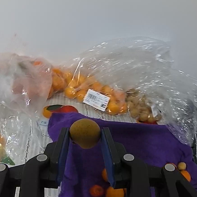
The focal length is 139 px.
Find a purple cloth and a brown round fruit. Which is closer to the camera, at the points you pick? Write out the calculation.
Purple cloth: at (143, 142), depth: about 30.1 cm
Brown round fruit: at (84, 136), depth: about 11.2 cm
Comparison: 11.2 < 30.1
Closer to the camera: brown round fruit
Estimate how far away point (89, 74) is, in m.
0.346
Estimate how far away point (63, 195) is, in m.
0.159
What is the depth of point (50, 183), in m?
0.065
